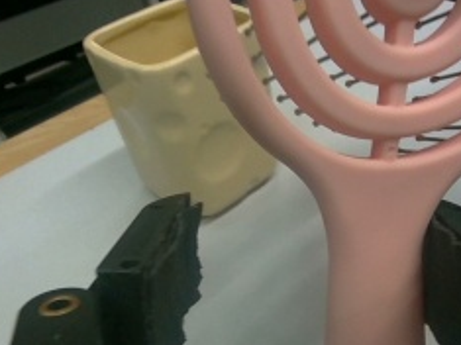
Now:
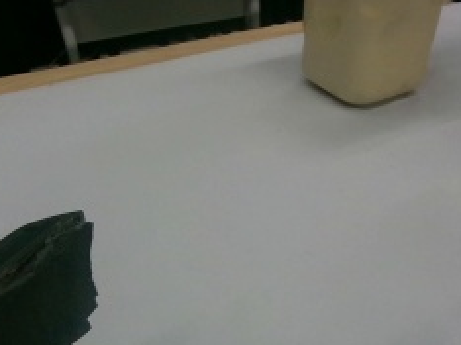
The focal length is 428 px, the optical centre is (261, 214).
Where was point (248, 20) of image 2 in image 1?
hidden
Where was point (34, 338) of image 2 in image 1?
on the gripper
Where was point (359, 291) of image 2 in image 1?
out of view
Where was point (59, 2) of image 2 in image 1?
out of view
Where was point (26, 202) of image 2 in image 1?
out of view
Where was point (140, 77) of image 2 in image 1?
out of view
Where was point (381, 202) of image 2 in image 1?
out of view
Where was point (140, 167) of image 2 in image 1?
out of view
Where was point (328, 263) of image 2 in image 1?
out of view
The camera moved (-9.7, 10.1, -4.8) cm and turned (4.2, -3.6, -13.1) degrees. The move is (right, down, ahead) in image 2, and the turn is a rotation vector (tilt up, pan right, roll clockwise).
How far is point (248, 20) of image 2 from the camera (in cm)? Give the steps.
Match in image 1: hidden, so can't triangulate
Depth ~ 180.5 cm
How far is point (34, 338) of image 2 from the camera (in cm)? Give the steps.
Match in image 1: it moves with the camera, so can't triangulate
Depth ~ 6.8 cm
